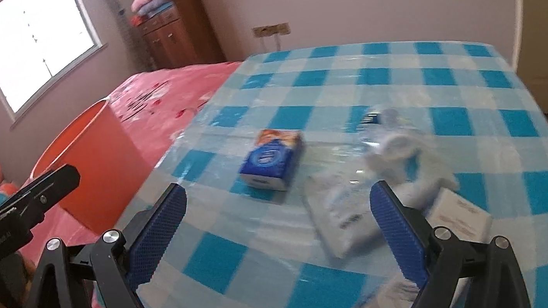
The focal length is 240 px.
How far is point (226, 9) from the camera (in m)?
1.891
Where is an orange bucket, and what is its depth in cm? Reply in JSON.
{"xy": [94, 143], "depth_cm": 25.8}
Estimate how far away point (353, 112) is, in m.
0.321
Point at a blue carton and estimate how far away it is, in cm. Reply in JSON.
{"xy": [270, 164], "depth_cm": 25.3}
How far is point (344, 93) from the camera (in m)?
0.363
